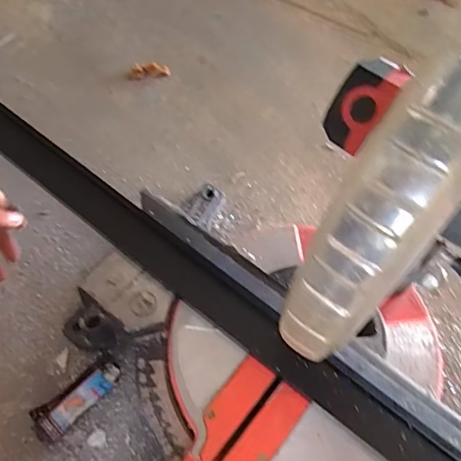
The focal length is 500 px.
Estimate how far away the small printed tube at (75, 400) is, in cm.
53.2
